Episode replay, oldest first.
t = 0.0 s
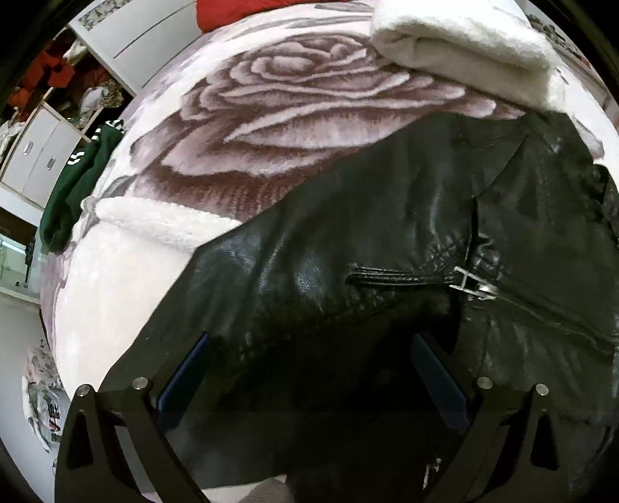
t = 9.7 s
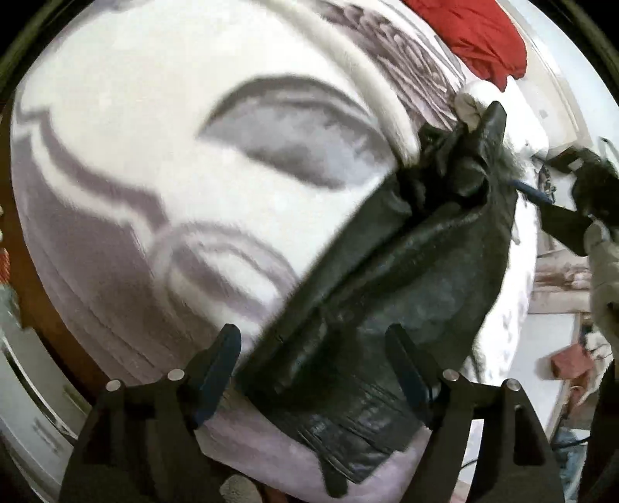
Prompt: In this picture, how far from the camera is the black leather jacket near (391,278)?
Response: Around 18.4 cm

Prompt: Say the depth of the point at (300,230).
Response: Around 17.3 cm

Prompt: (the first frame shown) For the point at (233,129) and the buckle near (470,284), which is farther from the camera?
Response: The point at (233,129)

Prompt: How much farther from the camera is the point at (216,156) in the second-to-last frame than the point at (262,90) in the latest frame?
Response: 3.0 cm

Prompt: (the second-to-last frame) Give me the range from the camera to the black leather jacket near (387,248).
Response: Around 12.2 cm

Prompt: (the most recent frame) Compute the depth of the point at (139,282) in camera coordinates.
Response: Around 12.4 cm

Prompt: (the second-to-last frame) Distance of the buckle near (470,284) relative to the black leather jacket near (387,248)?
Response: Around 5.3 cm

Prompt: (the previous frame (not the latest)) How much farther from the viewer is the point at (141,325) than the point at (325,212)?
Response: Around 2.2 cm

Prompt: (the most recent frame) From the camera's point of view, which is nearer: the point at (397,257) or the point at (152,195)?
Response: The point at (152,195)

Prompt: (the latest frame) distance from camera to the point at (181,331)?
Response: Around 13.5 cm

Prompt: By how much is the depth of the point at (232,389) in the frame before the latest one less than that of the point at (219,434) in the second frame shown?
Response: 2.9 cm

